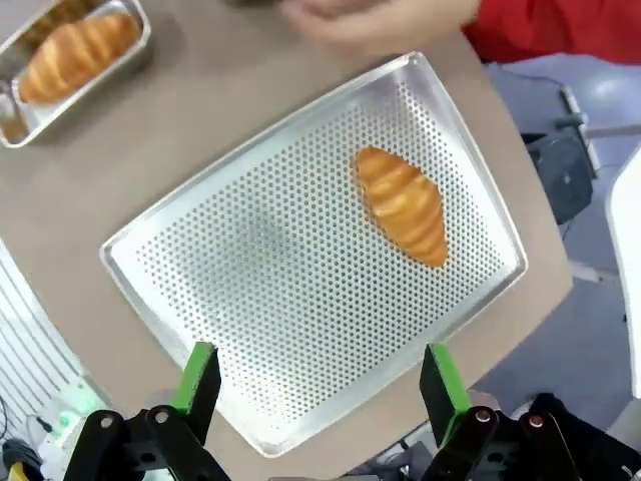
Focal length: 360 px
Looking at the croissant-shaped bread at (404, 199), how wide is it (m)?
approximately 0.069 m
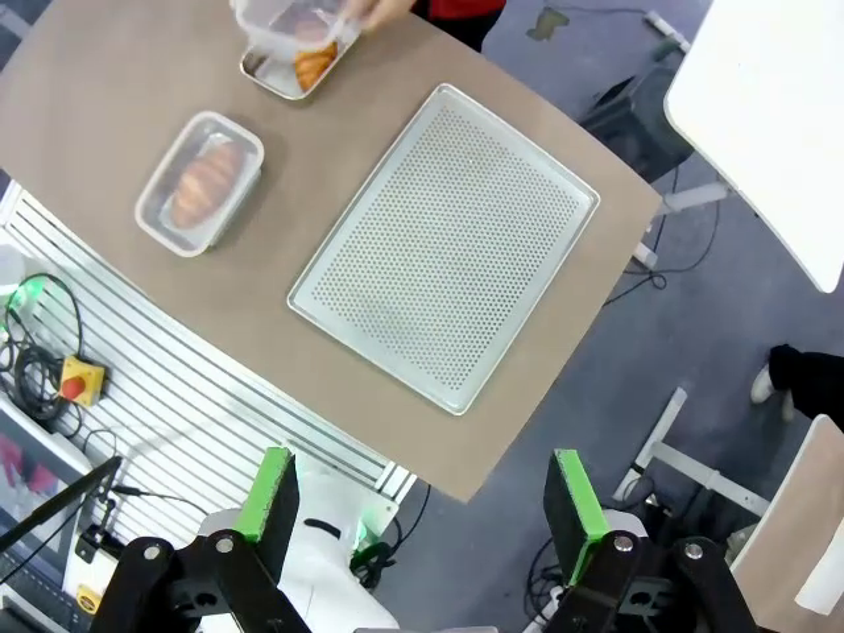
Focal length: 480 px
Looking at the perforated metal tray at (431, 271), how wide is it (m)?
approximately 0.304 m
